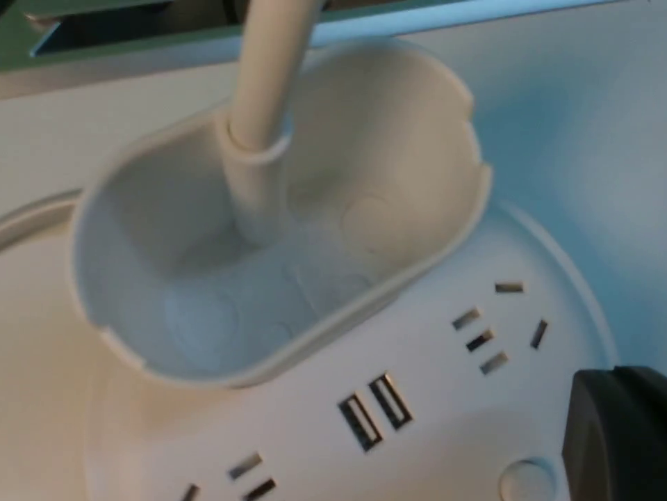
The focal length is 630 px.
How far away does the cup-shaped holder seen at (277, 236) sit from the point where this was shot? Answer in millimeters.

153 millimeters

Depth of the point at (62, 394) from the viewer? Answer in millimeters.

165 millimeters

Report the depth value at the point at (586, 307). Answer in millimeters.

154 millimeters

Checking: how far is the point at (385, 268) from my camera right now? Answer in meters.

0.155 meters

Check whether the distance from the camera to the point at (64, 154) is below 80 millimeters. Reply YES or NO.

NO

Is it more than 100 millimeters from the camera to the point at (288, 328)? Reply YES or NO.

YES

